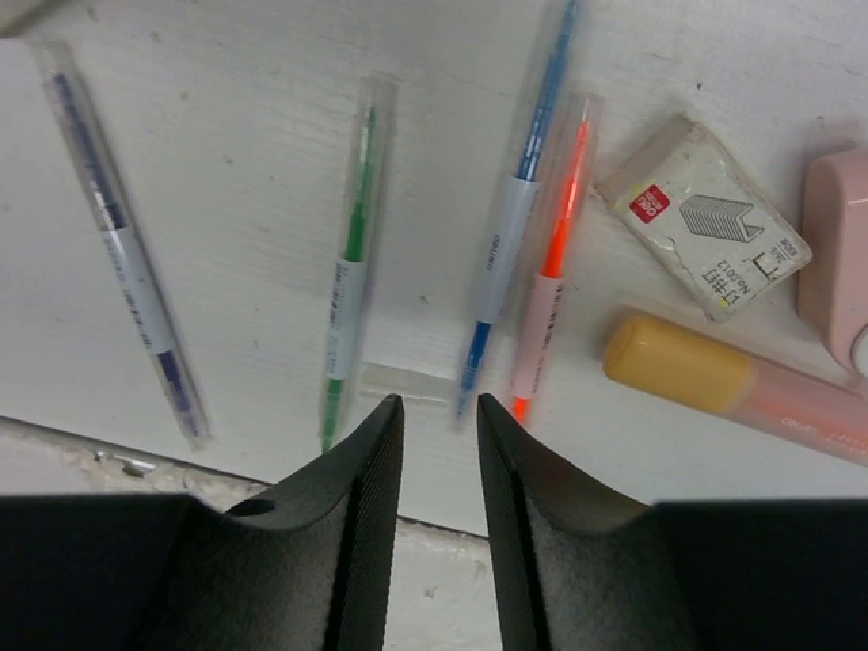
Operator: Using depth, how far is the pink eraser at pixel (x=834, y=244) from the orange marker at pixel (x=733, y=387)?
Robot: About 0.052 m
Operator: What's the real length of the staple box, longest dimension?
Robot: About 0.053 m
Operator: Now find how far the green pen at pixel (x=349, y=271) is from the blue pen at pixel (x=516, y=217).
Robot: About 0.057 m
Operator: Quick check: how far is the staple box at pixel (x=705, y=217) from the grey pen at pixel (x=122, y=244)?
Robot: About 0.181 m
